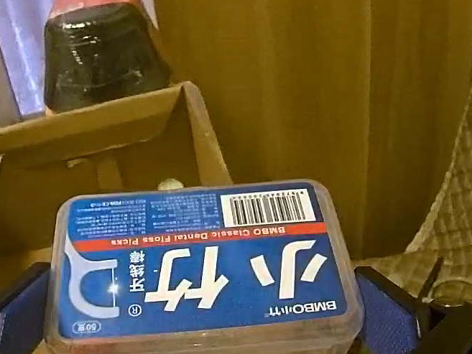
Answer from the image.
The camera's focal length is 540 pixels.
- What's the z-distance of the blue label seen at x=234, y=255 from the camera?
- 12.9cm
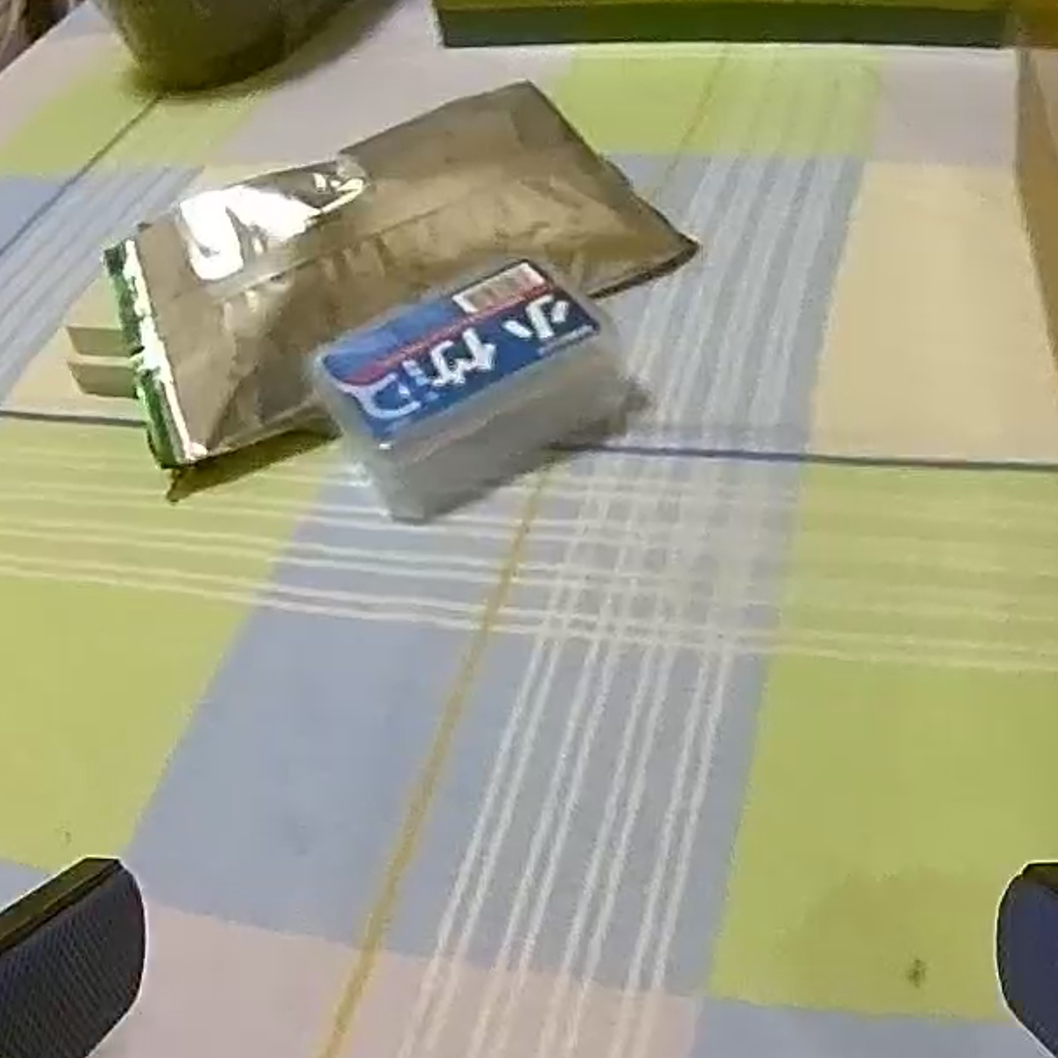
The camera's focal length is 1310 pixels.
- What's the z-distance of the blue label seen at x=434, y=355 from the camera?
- 38.4cm
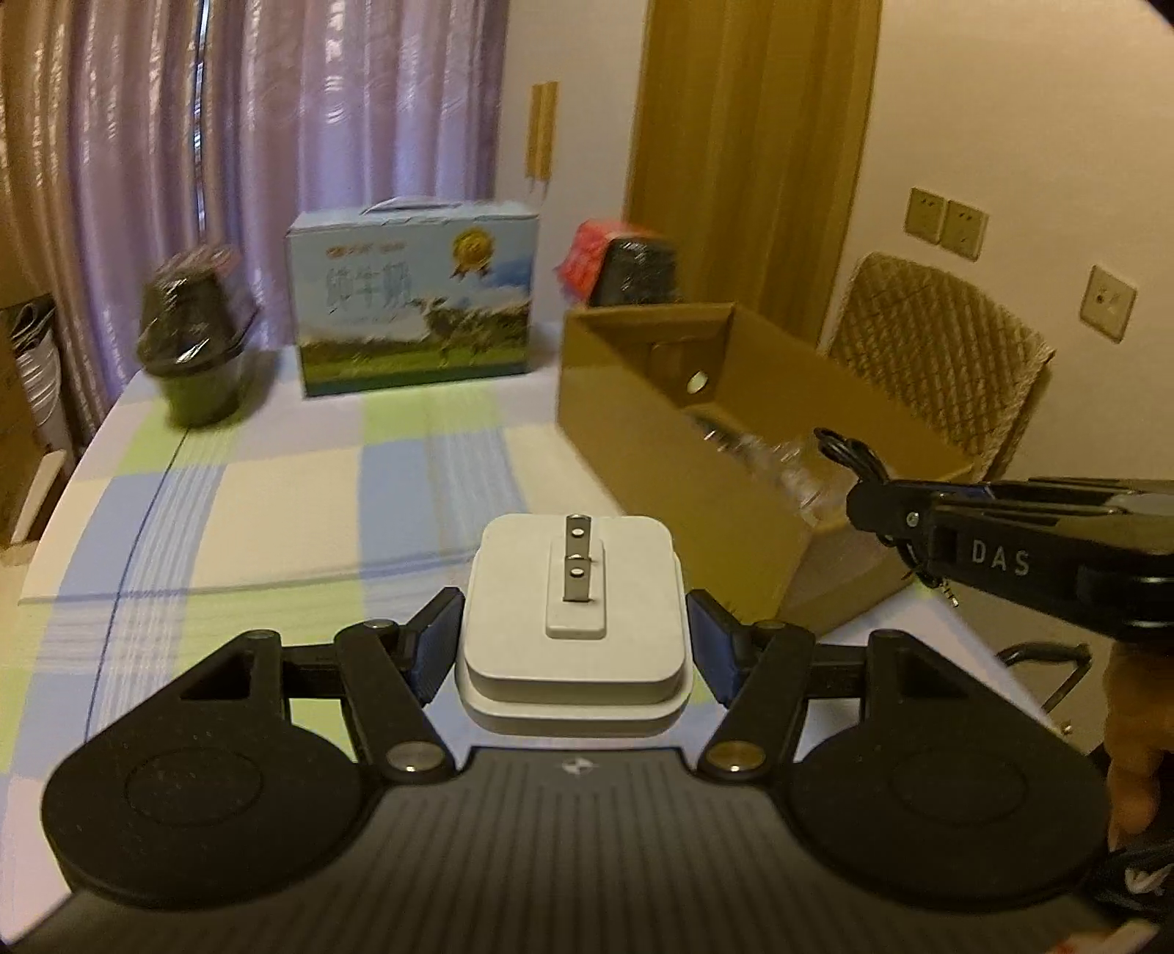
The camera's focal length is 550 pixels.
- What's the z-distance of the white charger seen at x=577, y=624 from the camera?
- 12.6cm
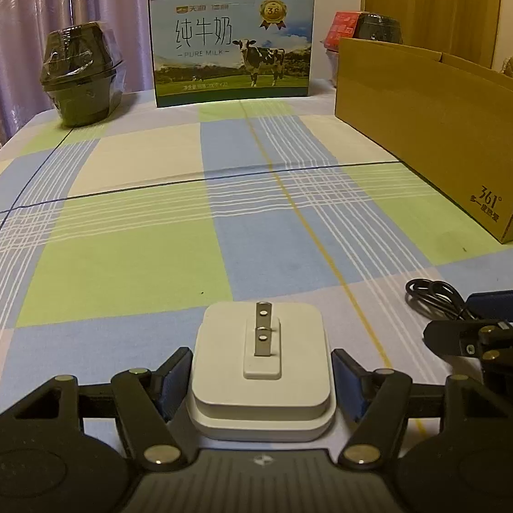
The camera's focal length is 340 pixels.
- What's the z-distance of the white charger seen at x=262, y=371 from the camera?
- 12.5cm
